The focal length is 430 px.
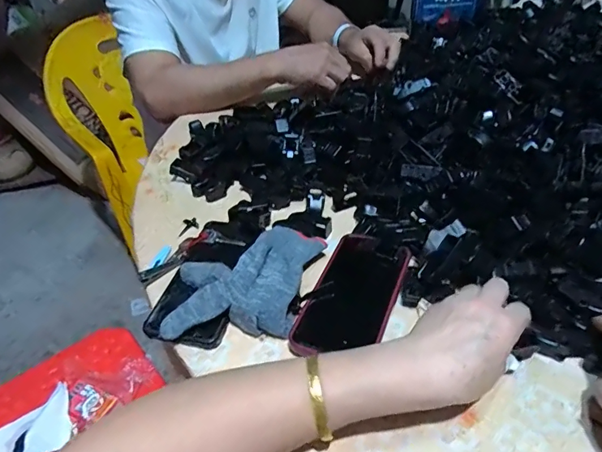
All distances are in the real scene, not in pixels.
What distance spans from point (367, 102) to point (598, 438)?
0.431 metres

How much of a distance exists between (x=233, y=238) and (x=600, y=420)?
1.224 feet

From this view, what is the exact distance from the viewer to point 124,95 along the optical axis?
1545mm

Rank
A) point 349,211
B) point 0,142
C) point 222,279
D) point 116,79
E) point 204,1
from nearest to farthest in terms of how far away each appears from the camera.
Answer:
point 222,279
point 349,211
point 204,1
point 116,79
point 0,142

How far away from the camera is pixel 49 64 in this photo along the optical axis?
1354 millimetres

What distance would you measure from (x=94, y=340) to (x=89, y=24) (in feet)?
3.681

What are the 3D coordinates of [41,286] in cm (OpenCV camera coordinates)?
(-99.1, 23.2, 165.6)

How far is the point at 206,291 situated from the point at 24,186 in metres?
2.282

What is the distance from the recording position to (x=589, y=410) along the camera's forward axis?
33.3cm

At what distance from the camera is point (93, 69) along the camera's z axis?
57.46 inches

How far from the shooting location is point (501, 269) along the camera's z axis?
0.402 metres

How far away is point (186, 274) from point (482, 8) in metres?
1.015

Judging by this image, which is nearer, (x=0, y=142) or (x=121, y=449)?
(x=121, y=449)

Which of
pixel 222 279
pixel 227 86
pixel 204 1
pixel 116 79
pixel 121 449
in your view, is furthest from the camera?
pixel 116 79

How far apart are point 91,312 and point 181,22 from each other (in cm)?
113.6

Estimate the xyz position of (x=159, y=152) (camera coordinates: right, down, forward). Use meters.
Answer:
(-0.226, -0.117, 0.696)

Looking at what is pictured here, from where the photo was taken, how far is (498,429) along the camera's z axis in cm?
32.6

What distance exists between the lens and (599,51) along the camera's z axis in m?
0.522

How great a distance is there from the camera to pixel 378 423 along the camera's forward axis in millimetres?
342

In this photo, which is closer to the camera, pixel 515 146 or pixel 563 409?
pixel 563 409

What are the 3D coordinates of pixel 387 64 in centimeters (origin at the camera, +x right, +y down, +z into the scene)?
(16.4, -30.6, 82.4)

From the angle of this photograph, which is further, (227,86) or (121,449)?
(227,86)

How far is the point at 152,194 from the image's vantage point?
1.982 feet
